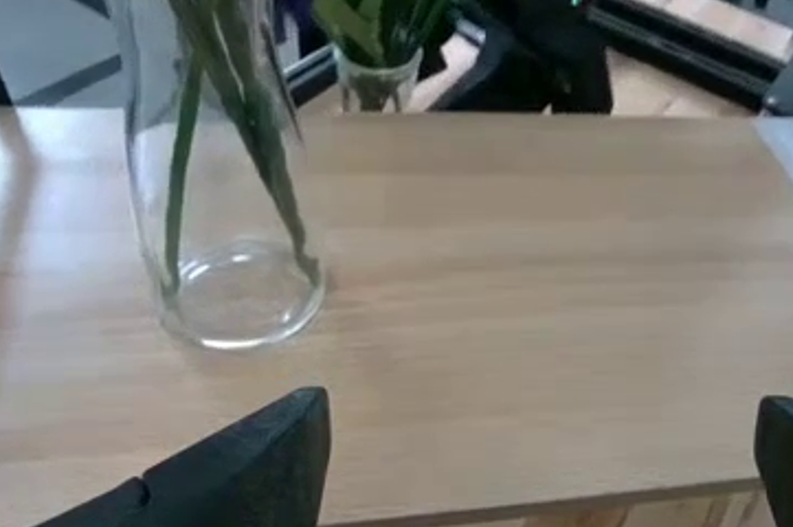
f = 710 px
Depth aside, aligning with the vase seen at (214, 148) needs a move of 9 centimeters to the left and 3 centimeters up.
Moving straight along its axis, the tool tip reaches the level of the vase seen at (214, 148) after 10 centimeters.
